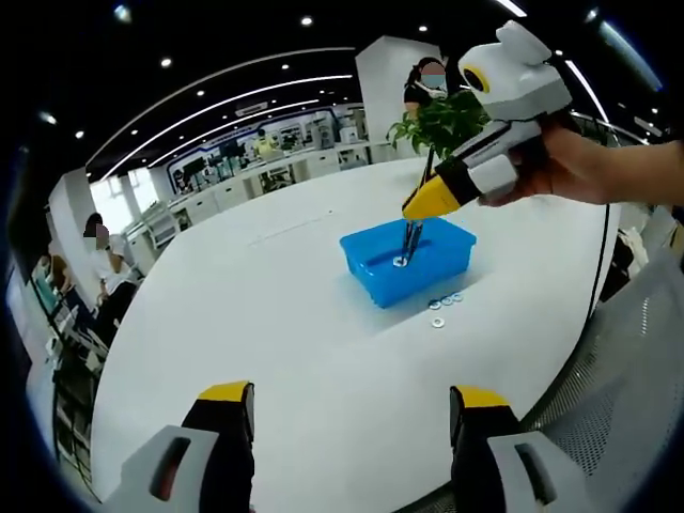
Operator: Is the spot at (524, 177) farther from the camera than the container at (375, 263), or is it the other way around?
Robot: The container at (375, 263)
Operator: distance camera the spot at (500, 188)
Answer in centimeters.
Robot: 12.6 cm
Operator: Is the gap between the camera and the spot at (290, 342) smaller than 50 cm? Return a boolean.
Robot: True
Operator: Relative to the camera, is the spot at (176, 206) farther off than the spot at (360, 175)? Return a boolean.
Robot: True
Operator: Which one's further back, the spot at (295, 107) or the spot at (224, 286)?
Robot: The spot at (295, 107)
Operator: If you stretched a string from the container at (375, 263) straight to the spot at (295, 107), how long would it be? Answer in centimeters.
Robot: 541.7 cm
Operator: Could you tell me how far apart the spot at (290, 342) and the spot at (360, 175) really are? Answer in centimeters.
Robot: 83.4 cm
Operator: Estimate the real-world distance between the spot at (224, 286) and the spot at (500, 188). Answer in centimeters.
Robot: 44.7 cm
